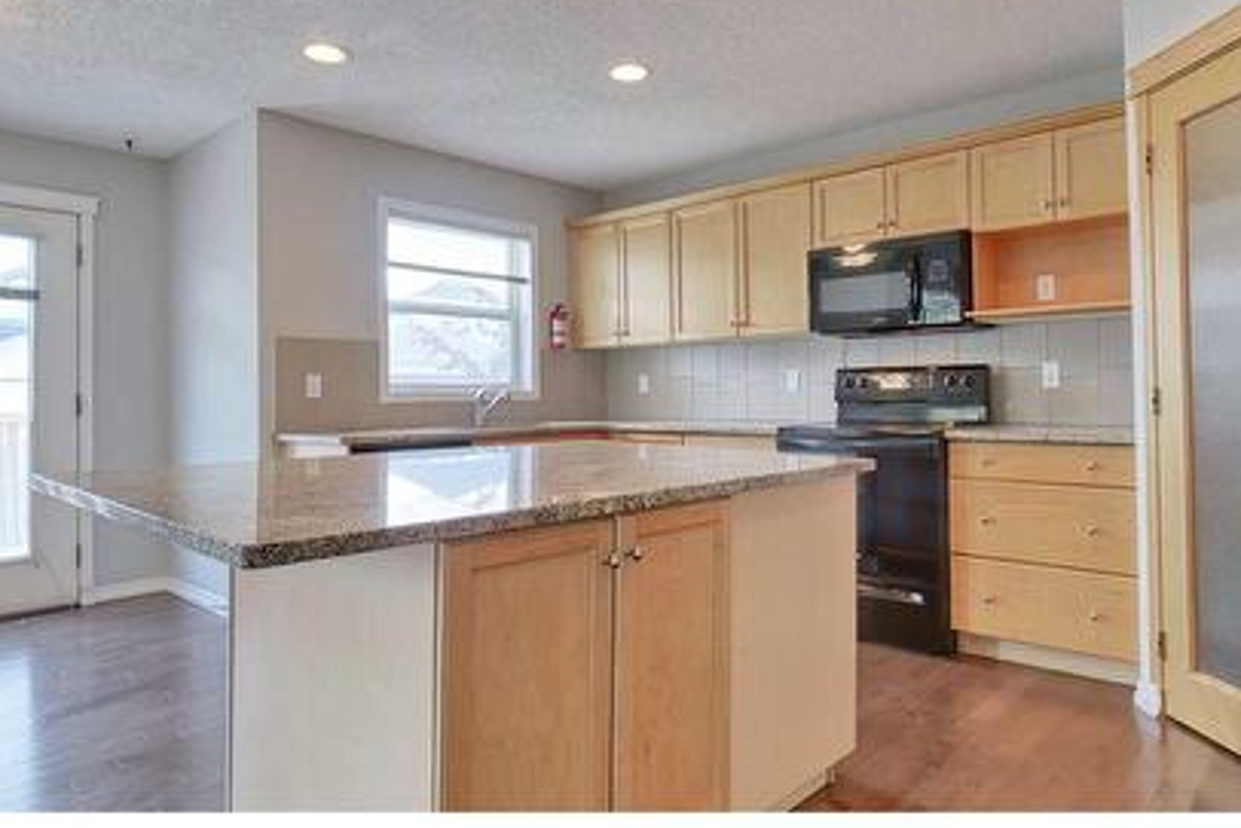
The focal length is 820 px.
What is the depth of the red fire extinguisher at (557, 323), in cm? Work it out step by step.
Endpoints: (558, 302), (558, 350)
Real span ≈ 29.1 cm
Span in pixels = 350 - 302 = 48 px
Depth = focal length × real span / span in pixels = 820 × 29.1 / 48 = 497.1 cm
